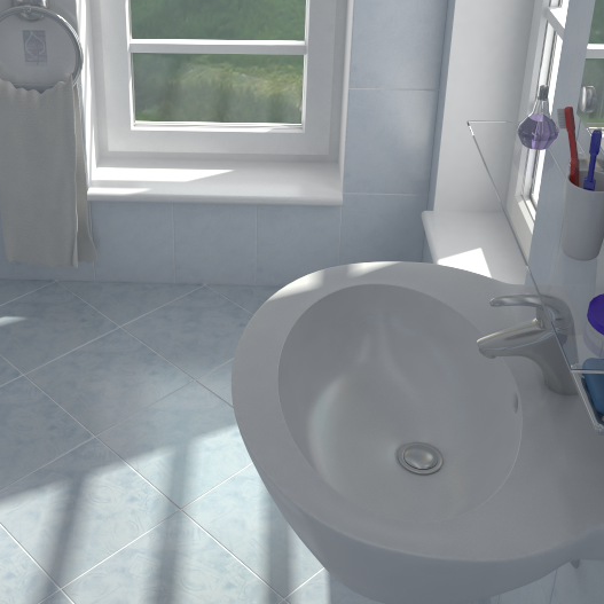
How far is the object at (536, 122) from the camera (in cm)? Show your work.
Edges: (548, 86), (519, 139)
Physical size ≈ 8.8 cm
Size in the image = √((548 - 519)² + (139 - 86)²) = 60 px
Focal length ≈ 1020 px
Depth = focal length · physical size / size in the image = 1020 · 8.8 / 60 = 149.6 cm
